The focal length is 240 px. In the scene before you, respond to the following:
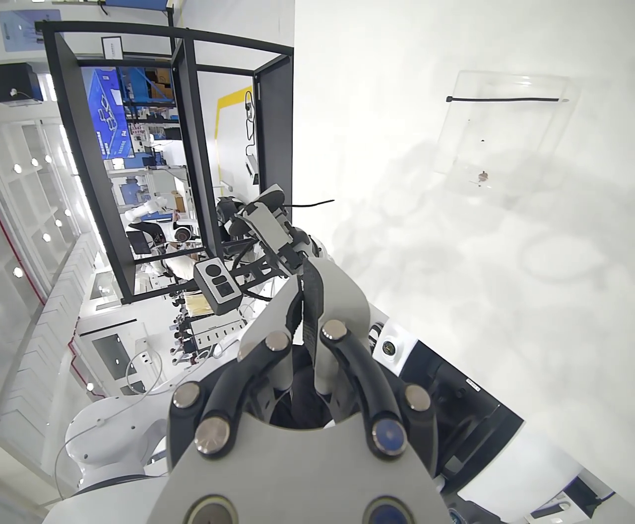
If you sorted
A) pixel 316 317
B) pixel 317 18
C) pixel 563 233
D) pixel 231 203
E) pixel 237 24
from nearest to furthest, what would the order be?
pixel 316 317, pixel 563 233, pixel 317 18, pixel 237 24, pixel 231 203

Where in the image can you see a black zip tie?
(304,206)

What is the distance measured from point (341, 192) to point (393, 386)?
1.350ft

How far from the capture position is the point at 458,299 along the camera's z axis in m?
0.308

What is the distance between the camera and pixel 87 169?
0.618 m

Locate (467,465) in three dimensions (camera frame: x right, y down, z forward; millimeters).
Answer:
(442, 555, 631)

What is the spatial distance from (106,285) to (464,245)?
5706 millimetres

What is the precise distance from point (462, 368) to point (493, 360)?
0.052 m

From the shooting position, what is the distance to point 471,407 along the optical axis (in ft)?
2.088

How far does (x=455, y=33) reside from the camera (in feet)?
0.748

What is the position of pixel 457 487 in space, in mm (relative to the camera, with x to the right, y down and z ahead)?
(434, 648, 658)

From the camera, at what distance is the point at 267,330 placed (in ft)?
0.294

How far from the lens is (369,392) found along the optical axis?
65mm

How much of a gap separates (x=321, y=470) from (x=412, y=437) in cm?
2.5

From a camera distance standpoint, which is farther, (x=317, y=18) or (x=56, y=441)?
(x=56, y=441)

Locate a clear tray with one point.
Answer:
(520,140)

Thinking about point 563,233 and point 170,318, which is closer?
point 563,233

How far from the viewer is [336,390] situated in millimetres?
84

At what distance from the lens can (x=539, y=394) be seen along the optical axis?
250 millimetres
